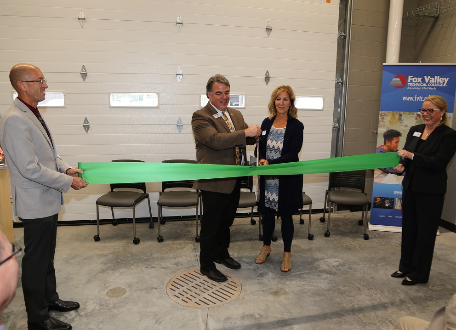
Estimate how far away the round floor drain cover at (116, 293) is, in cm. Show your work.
Opposite edges: (106, 292), (126, 292)
Real size ≈ 20.0 cm
Apparent size = 126 − 106 = 20 px
Focal length ≈ 310 px
Distance from the camera = focal length × real size / apparent size = 310 × 20.0 / 20 = 310.0 cm
